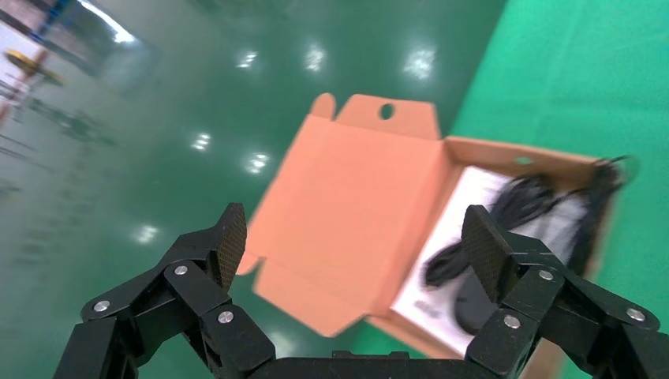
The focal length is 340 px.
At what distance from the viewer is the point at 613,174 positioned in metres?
0.293

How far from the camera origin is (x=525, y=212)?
33.2cm

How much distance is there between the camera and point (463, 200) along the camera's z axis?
1.247ft

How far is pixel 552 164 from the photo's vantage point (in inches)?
12.96

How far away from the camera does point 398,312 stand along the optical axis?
360mm

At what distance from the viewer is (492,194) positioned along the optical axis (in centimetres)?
36.5

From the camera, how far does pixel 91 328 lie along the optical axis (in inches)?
3.32

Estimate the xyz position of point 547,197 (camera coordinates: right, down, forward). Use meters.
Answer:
(0.205, 0.003, 0.330)

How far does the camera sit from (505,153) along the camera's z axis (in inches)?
14.05

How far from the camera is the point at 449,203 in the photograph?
1.287ft
